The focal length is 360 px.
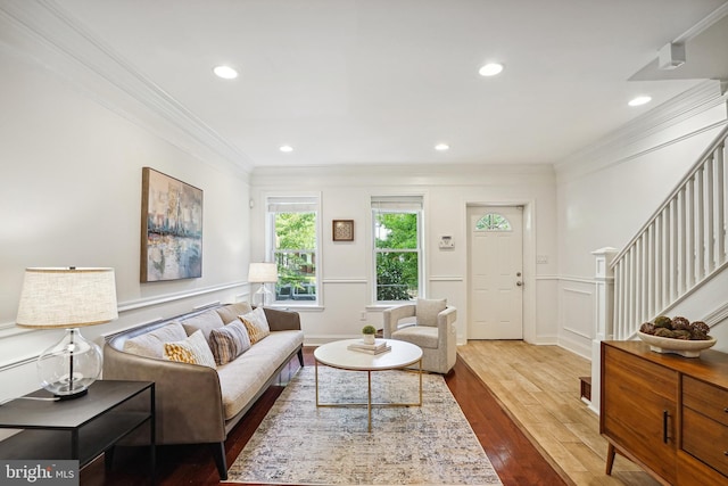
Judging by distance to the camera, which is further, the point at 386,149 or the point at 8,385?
the point at 386,149

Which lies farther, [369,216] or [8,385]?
[369,216]

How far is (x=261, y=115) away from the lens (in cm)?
329

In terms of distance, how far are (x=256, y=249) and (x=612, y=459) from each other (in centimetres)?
451

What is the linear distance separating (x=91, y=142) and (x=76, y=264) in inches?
30.0

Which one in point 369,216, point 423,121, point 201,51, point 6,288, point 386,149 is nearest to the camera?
point 6,288

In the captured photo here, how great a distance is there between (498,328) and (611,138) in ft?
9.36

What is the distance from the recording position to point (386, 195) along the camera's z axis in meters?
5.19

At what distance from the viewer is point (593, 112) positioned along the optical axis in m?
3.25

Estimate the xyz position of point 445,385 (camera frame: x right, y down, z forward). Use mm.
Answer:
(794, 1389, 3523)

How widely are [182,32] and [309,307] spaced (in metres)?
3.79

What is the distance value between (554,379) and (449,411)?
1416mm

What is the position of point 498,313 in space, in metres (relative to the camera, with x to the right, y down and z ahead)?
(1.98, 1.04, 5.30)

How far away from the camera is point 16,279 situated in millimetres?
1771

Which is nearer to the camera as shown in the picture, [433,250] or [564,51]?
[564,51]

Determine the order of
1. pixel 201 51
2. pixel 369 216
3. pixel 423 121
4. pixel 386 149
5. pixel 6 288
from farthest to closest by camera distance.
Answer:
pixel 369 216 → pixel 386 149 → pixel 423 121 → pixel 201 51 → pixel 6 288

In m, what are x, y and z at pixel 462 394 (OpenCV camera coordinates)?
(0.90, 1.38, 3.30)

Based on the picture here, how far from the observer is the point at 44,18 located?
6.08 feet

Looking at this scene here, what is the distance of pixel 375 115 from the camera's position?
3283 mm

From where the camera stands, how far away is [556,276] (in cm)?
508

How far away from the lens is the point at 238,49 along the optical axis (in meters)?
2.22

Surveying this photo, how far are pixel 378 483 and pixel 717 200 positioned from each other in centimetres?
255

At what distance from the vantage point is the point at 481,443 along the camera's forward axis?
2.44 meters
